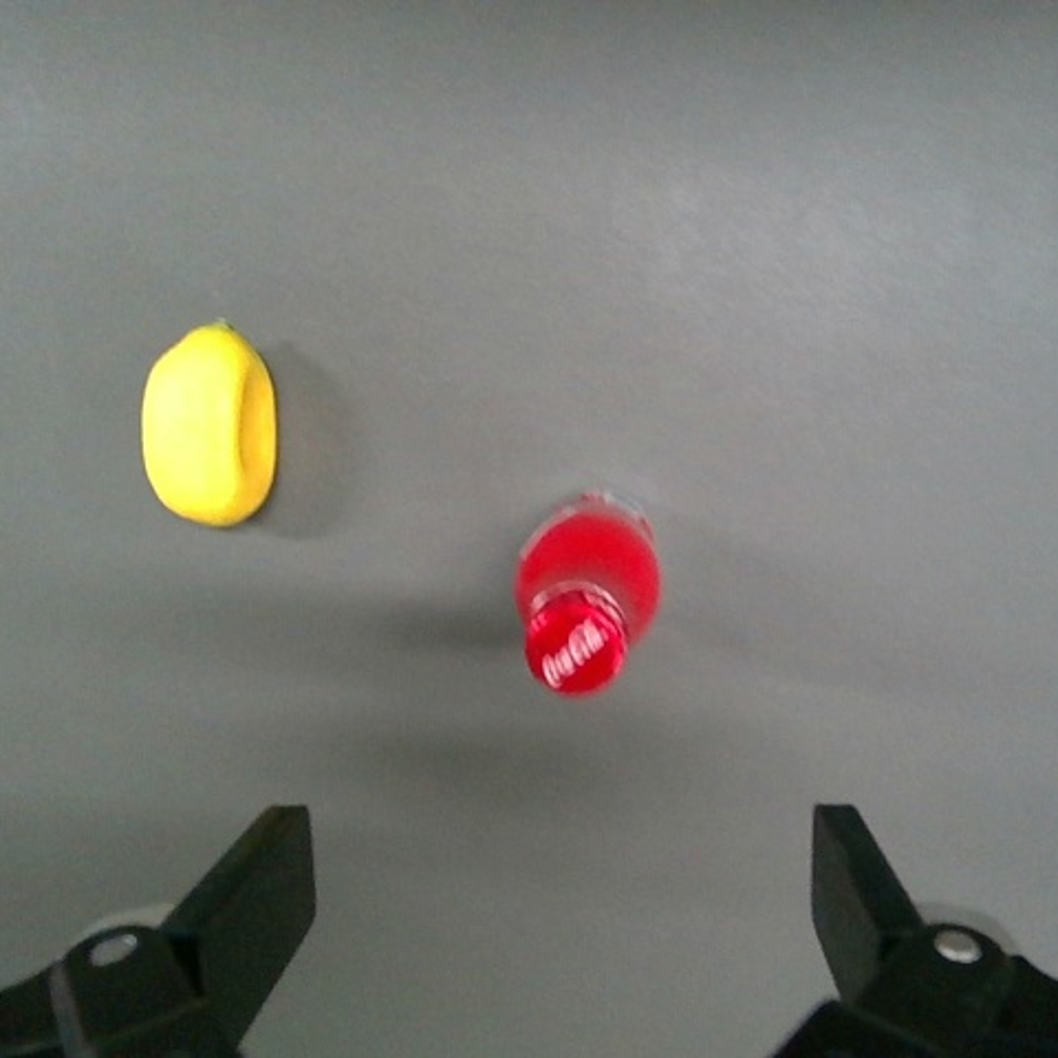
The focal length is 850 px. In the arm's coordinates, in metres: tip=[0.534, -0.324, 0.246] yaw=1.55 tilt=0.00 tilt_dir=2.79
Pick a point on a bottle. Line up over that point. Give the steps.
Bottle: at (598, 622)
Going straight down, the gripper lands at: (568, 705)
Error right in the image ≈ 0.008 m
Error up in the image ≈ 0.020 m
Image right, in the arm's axes = (cos(yaw), sin(yaw)) = (cos(1.55), sin(1.55)) = (0.021, 1.000)
Image up, in the arm's axes = (-sin(yaw), cos(yaw)) = (-1.000, 0.021)
Move = error right × image right + error up × image up = 0.008 × (0.021, 1.000) + 0.020 × (-1.000, 0.021) = (-0.020, 0.008) m
New position = tip + move = (0.534, -0.324) + (-0.020, 0.008) = (0.514, -0.316) m
Length of the move = √((-0.020)² + 0.008²) = 0.022 m
Already lined up (within 0.02 m)? 0.022 ≥ 0.02, so no
